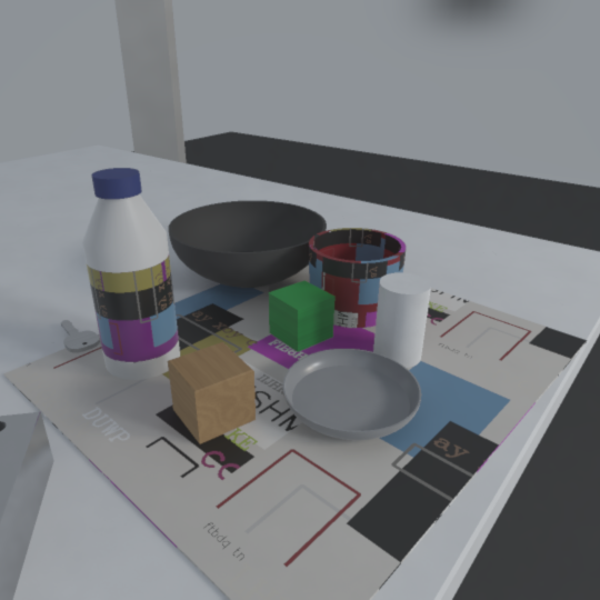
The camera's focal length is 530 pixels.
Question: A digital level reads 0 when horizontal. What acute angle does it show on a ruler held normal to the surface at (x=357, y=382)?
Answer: approximately 90°

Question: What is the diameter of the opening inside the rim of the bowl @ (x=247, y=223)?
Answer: approximately 14.8 centimetres

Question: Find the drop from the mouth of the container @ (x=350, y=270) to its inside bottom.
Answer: approximately 5.9 centimetres

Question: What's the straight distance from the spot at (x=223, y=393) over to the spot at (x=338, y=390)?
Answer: approximately 8.8 centimetres

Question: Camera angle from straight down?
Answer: approximately 63°

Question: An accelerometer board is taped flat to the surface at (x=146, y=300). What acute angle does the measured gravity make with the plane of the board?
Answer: approximately 0°

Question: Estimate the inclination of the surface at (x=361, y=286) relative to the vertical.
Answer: approximately 2°

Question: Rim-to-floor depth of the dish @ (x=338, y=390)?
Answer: approximately 1.1 centimetres

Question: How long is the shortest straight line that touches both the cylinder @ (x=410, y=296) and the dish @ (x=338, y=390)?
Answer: approximately 0.9 centimetres

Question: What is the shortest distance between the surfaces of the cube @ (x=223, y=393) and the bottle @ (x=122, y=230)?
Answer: approximately 4.3 centimetres

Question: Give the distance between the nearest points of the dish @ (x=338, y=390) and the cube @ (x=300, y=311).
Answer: approximately 2.6 centimetres

